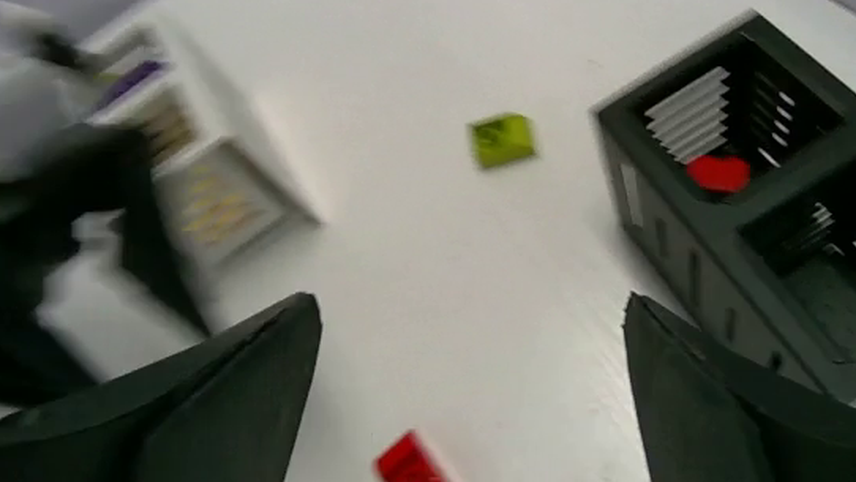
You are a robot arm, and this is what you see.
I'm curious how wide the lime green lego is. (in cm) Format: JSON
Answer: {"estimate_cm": 5}
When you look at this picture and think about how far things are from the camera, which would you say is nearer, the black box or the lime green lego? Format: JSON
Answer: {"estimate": "black box"}
